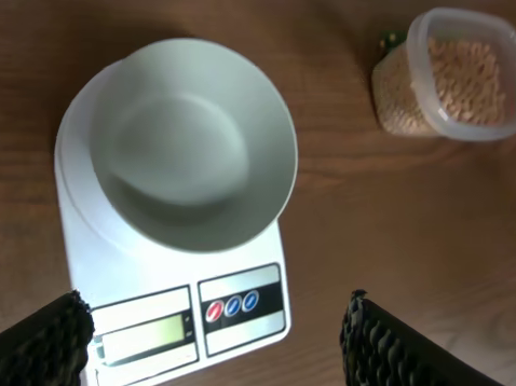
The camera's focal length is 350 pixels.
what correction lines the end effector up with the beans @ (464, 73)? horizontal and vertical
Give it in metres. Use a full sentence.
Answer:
Centering the claw on the beans @ (464, 73) means moving it 0.25 metres right and 0.03 metres up.
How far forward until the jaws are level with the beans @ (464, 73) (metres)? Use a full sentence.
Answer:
Along where the gripper points, the separation between its tips and the beans @ (464, 73) is 0.30 metres.
